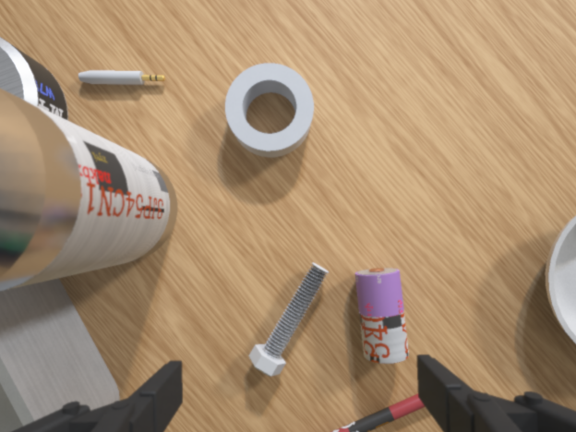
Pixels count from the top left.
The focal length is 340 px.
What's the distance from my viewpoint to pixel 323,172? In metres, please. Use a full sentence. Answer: The distance between the lens and pixel 323,172 is 0.221 m.
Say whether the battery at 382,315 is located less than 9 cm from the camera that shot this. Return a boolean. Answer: False
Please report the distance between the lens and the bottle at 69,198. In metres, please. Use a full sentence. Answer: The estimated depth of the bottle at 69,198 from the camera is 0.111 m.
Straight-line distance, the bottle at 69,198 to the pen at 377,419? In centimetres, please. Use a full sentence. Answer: As the crow flies, the bottle at 69,198 to the pen at 377,419 is 20.4 cm.
